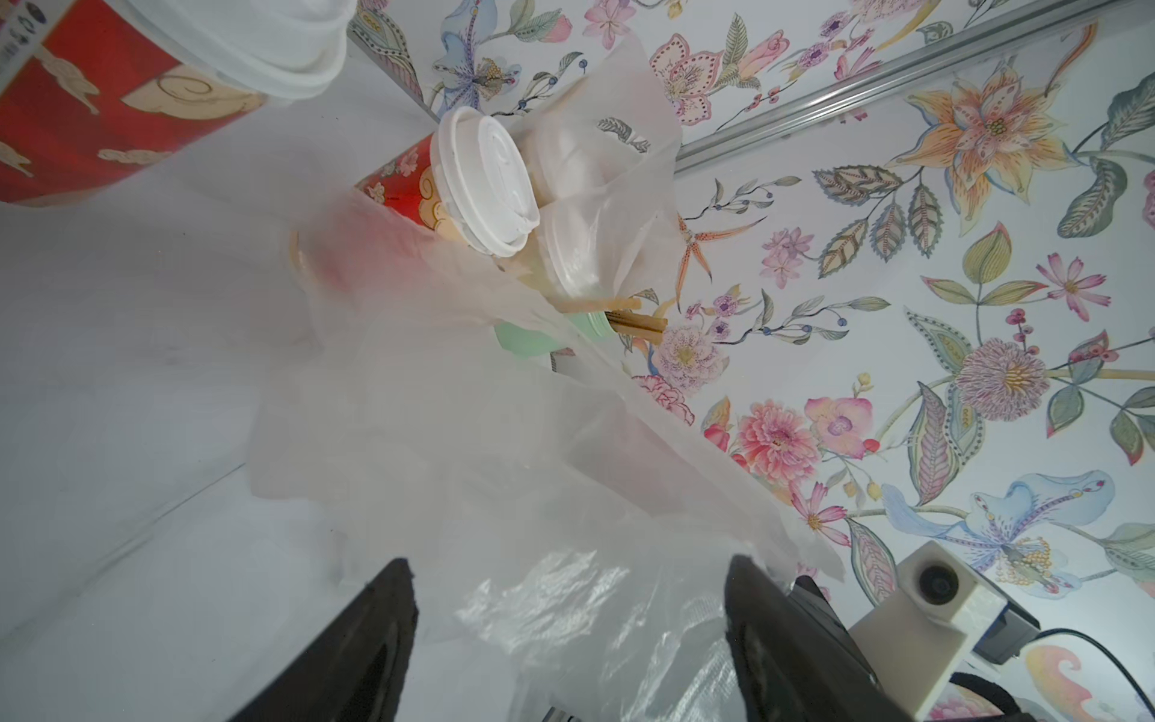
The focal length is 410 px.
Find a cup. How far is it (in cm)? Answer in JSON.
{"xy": [455, 184], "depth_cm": 22.5}
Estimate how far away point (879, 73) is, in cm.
62.9
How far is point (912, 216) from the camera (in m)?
0.607
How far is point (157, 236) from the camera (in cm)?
23.2
